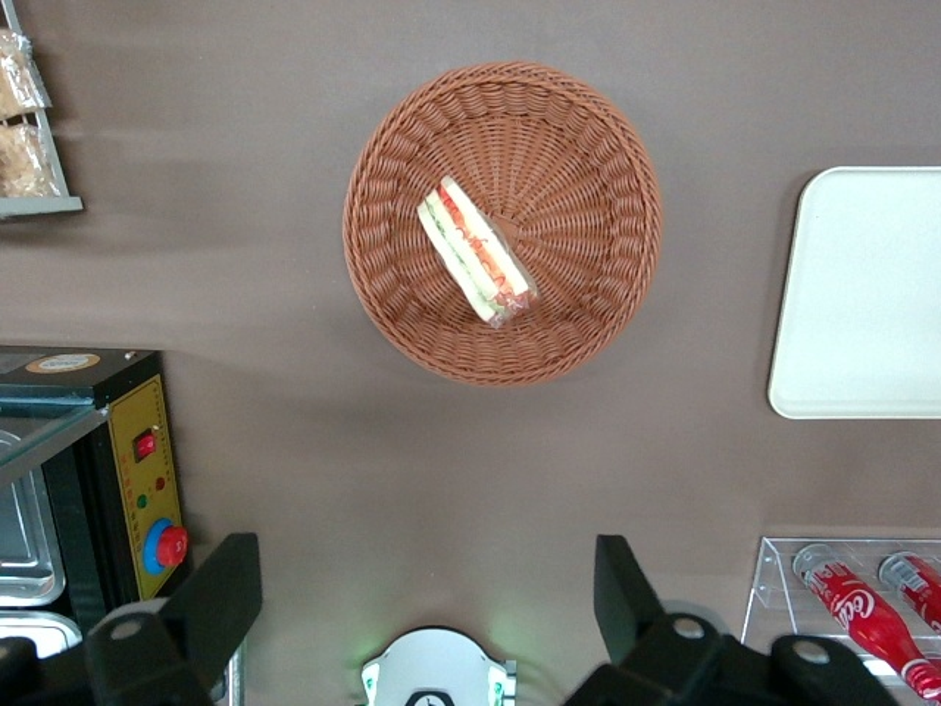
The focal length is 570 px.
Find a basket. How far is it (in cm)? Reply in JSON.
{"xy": [574, 318], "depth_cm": 58.0}
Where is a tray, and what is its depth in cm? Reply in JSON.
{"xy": [863, 293], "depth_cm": 59.3}
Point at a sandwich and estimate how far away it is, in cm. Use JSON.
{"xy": [475, 252], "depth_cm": 48.9}
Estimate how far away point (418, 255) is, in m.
0.572
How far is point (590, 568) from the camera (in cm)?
70.0
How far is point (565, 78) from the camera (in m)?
0.481
